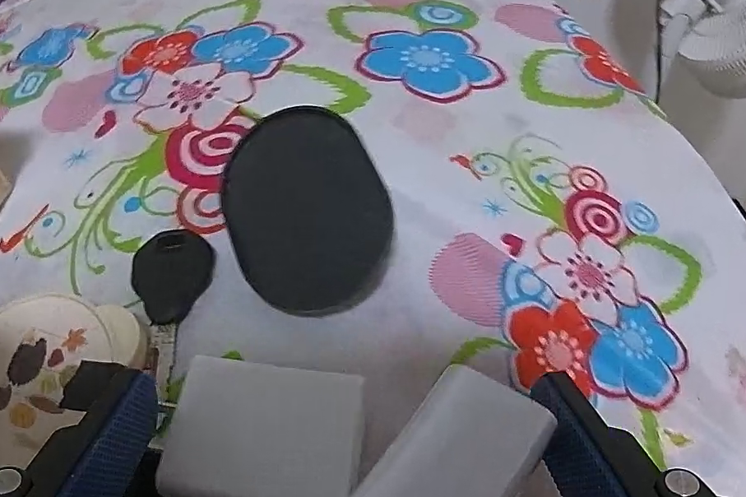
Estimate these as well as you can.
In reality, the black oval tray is 0.055 m wide.
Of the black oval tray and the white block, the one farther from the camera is the black oval tray.
